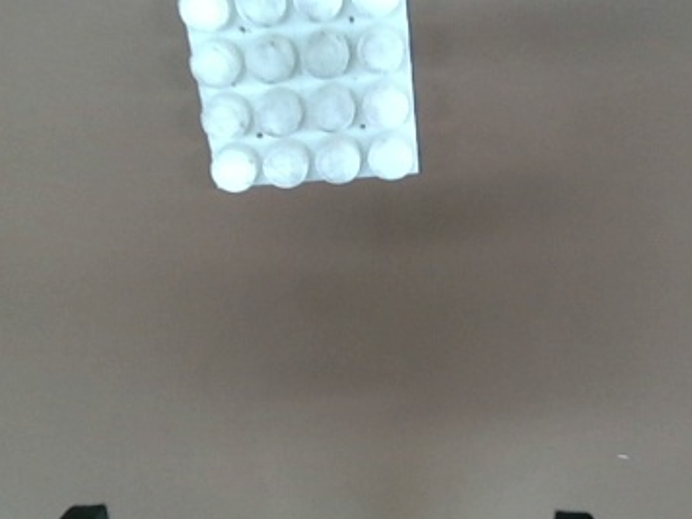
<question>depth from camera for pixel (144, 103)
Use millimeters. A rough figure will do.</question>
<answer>472 mm</answer>
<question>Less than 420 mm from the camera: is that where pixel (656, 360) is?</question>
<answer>no</answer>
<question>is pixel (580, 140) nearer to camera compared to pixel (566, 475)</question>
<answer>yes</answer>
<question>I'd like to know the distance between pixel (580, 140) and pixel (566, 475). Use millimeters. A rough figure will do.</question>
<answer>268 mm</answer>
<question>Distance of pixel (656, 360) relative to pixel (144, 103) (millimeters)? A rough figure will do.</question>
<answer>388 mm</answer>
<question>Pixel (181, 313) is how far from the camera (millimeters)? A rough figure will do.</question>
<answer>535 mm</answer>
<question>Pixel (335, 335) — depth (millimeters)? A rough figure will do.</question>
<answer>533 mm</answer>
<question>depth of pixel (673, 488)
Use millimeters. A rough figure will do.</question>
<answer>573 mm</answer>
